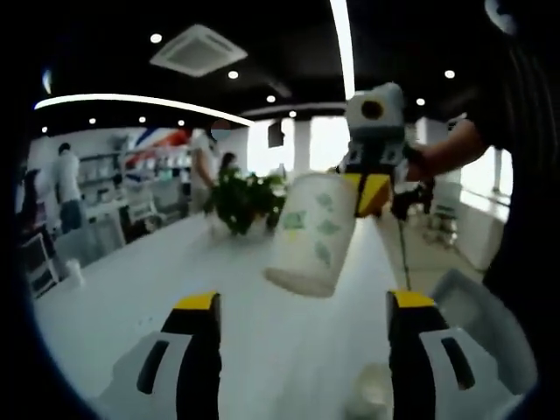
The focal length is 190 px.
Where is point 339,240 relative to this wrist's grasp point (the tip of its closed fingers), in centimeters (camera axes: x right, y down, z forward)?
(3.0, -3.3, 0.5)

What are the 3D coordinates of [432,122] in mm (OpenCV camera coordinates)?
(3410, -2378, 3439)

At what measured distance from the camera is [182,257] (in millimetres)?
596

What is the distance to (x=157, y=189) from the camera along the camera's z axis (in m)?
2.037

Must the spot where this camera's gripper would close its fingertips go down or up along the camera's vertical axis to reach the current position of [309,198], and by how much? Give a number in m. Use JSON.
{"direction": "up", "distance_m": 0.063}

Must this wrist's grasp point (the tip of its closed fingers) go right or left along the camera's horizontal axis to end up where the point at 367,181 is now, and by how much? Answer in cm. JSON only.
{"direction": "right", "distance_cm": 6.6}

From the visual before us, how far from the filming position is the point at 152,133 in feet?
11.565

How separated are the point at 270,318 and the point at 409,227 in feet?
11.858

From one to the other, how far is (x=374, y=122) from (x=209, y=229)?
0.918 m

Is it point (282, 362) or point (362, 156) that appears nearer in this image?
point (362, 156)

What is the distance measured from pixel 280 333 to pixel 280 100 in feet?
16.578

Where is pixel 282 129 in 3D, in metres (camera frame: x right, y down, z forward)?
(-0.204, -0.991, 2.018)

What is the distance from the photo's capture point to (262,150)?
5402 mm

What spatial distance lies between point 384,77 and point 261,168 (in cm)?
423.1

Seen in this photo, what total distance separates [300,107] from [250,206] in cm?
455.7

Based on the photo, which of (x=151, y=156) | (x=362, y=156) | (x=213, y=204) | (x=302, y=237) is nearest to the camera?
(x=302, y=237)

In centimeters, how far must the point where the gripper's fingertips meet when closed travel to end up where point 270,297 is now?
35.8

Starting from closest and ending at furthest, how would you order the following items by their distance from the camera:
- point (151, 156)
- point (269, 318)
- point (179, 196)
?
point (269, 318) → point (179, 196) → point (151, 156)

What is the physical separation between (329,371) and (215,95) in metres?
4.897

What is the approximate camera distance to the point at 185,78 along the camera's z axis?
2.282m

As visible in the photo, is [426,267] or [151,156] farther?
[151,156]

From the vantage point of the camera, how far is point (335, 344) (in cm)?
29.6

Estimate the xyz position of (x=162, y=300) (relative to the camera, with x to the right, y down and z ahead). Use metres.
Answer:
(-0.370, 0.231, 0.361)

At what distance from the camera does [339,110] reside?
4650 millimetres

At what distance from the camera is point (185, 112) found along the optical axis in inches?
168.67

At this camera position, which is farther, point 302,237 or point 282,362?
point 282,362

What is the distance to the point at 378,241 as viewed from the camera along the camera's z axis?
2.512 feet
